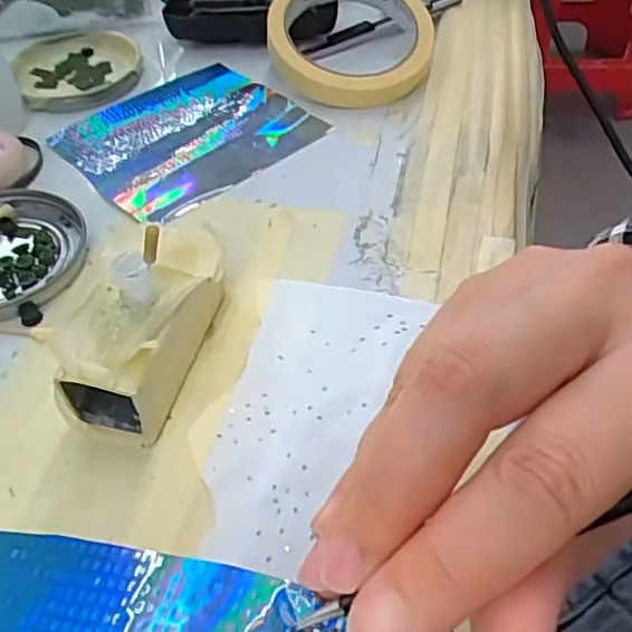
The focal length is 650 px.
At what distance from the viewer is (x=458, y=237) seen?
302 millimetres

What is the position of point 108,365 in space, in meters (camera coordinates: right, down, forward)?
(-0.067, 0.016, 0.211)

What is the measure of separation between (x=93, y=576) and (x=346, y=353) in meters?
0.136

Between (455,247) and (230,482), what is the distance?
14.8 centimetres

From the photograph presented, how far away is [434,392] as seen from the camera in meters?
0.119

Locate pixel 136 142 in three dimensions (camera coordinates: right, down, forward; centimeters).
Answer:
(-9.9, -9.6, 36.0)

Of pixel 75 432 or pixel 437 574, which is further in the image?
pixel 75 432

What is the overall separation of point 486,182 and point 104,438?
216 millimetres

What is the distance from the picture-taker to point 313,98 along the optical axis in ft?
1.236

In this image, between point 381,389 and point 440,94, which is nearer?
point 381,389

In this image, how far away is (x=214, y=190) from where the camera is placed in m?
0.325

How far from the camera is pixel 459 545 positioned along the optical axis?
0.116 metres

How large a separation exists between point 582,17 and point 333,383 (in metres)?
2.278

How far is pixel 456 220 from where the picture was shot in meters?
0.310

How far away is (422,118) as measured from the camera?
36.3cm

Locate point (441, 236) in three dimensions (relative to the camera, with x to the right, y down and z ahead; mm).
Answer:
(58, -37, 302)

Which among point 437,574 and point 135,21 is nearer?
point 437,574

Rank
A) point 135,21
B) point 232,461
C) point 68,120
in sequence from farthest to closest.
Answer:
point 135,21 > point 68,120 > point 232,461

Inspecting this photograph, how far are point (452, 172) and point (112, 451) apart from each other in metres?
0.211

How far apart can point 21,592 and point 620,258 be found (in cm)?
15.0

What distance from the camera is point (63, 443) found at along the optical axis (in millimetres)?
234

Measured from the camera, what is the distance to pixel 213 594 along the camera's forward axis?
137 mm

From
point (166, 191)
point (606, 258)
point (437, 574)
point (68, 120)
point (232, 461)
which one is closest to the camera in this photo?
point (437, 574)
